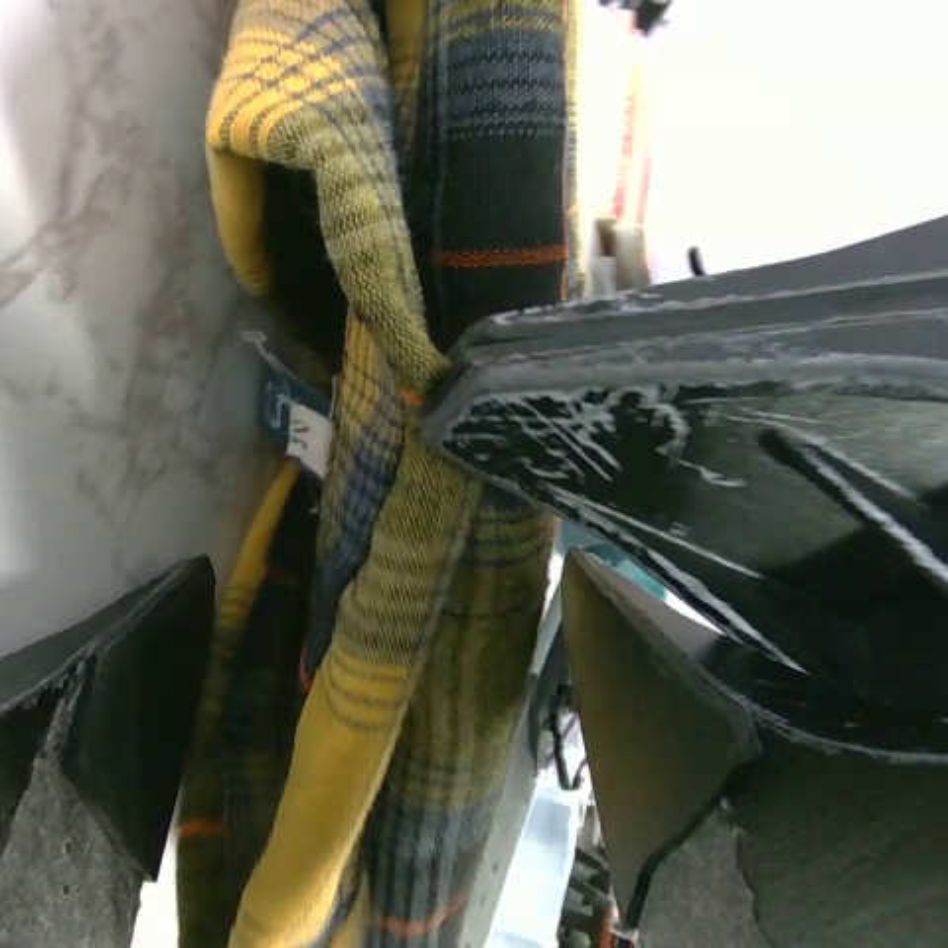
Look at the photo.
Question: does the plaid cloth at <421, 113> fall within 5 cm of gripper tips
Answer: nope

